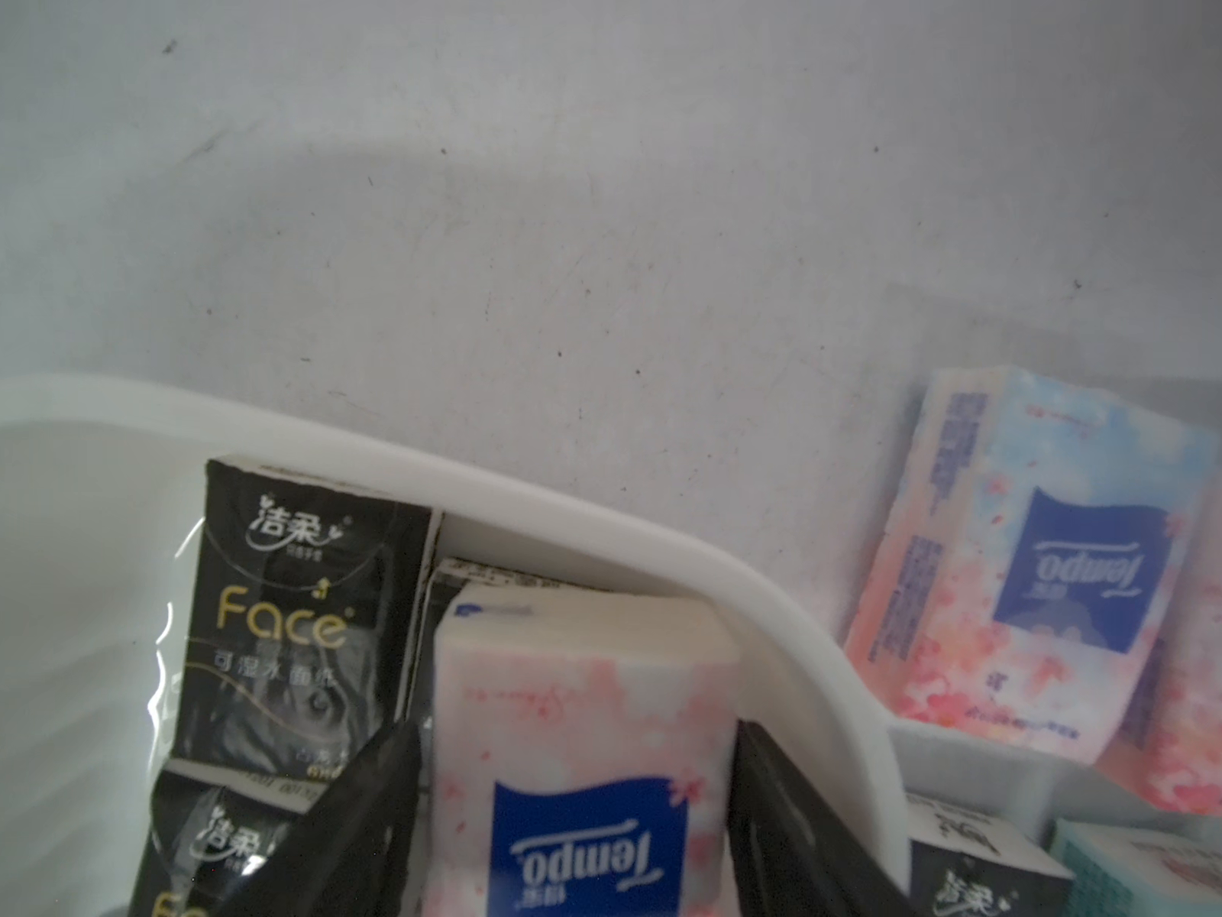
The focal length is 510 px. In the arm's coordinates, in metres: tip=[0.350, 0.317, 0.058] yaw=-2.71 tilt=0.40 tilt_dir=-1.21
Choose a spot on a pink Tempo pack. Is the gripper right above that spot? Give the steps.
Pink Tempo pack: at (579, 667)
Where the gripper would land: (578, 752)
Offset right in the picture ≈ -0.001 m
Offset up in the picture ≈ 0.024 m
Picture right, in the arm's axes = (cos(yaw), sin(yaw)) = (cos(-2.71), sin(-2.71)) = (-0.908, -0.418)
Picture up, in the arm's axes = (-sin(yaw), cos(yaw)) = (0.418, -0.908)
Move = offset right · picture right + offset up · picture up = -0.001 · (-0.908, -0.418) + 0.024 · (0.418, -0.908) = (0.011, -0.021) m
Goal = tip + move = (0.350, 0.317) + (0.011, -0.021) = (0.361, 0.296) m
Distance to move = √(0.011² + (-0.021)²) = 0.024 m
Lined up (within 0.02 m)? 0.024 ≥ 0.02, so no
